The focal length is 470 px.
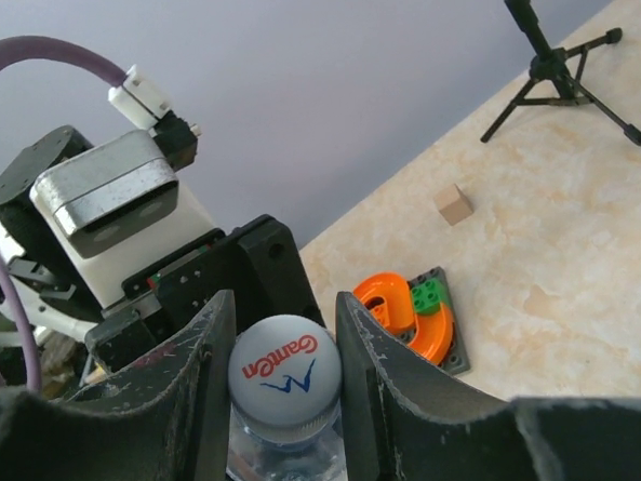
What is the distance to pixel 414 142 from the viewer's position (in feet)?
2.44

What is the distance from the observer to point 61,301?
0.950 feet

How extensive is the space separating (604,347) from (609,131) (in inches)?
9.55

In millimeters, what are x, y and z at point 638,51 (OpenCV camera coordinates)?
(355, -211, 530)

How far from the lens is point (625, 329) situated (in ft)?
1.21

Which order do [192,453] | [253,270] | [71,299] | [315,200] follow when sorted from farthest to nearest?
[315,200] > [71,299] > [253,270] > [192,453]

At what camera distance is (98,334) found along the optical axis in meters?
0.17

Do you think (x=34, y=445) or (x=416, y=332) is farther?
(x=416, y=332)

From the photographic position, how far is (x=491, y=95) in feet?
2.36

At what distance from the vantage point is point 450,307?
1.565 ft

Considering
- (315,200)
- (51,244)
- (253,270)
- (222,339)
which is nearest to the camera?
(222,339)

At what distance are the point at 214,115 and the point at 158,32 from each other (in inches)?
5.08

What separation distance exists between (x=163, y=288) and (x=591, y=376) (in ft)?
1.10

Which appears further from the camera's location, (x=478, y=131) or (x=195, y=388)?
(x=478, y=131)

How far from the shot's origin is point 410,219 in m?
0.62

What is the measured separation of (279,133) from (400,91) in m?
0.19

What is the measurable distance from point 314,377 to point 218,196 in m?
0.65

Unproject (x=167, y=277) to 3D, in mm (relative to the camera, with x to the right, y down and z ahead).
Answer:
(-63, 15, 188)

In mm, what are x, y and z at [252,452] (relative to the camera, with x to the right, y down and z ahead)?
(-20, 63, 139)

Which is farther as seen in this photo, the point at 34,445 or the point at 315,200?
the point at 315,200

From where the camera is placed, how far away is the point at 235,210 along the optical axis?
76.3 cm

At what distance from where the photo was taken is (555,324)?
408 millimetres

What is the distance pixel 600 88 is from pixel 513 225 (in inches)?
7.66
